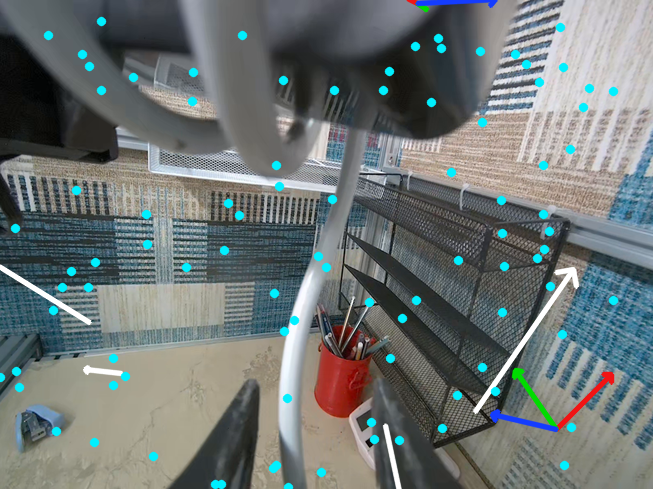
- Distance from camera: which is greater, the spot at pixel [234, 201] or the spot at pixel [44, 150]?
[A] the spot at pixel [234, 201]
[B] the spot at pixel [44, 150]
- [A]
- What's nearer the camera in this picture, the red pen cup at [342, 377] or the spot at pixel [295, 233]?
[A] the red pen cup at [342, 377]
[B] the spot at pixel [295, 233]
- [A]
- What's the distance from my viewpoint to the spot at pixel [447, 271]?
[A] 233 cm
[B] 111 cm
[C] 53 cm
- [C]
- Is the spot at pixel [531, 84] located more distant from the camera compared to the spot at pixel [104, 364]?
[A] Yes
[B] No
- [B]
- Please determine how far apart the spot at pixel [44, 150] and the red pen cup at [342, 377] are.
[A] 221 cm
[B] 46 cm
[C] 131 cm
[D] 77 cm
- [B]
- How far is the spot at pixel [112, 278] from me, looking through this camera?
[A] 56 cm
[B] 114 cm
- [A]
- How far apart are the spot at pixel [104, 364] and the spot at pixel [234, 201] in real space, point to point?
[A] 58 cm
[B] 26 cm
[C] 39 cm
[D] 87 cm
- [C]
